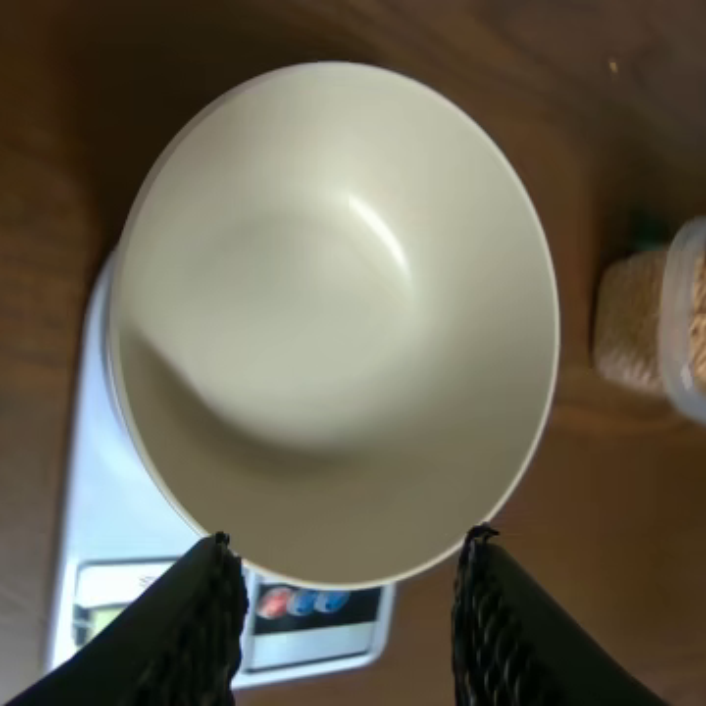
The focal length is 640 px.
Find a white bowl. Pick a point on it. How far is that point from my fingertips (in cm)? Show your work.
Where the fingertips would meet: at (348, 579), depth ~ 9.5 cm
White bowl: at (334, 295), depth ~ 27.2 cm
Forward = object depth - fingertip depth = 27.2 - 9.5 = 17.7 cm
Right of the fingertips ~ -0.8 cm
Down from the fingertips ~ -5.9 cm
Straight-line distance = sqrt(forward**2 + right**2 + down**2) = sqrt(17.7**2 + (-0.8)**2 + (-5.9)**2) = 18.7 cm
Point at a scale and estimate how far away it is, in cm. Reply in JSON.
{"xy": [316, 630], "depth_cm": 29.4}
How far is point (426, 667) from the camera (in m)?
0.347
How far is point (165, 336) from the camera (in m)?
0.234
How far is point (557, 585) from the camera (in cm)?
40.2
